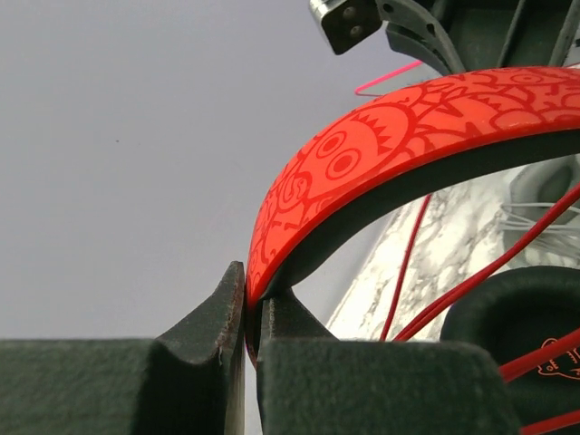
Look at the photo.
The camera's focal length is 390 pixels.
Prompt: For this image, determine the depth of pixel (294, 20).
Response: 69.8 cm

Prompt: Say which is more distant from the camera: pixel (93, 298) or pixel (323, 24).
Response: pixel (93, 298)

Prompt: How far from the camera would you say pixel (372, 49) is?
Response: 79.0 cm

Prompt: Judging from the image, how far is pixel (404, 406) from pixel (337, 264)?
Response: 75.8 cm

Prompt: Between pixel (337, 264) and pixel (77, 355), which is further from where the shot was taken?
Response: pixel (337, 264)

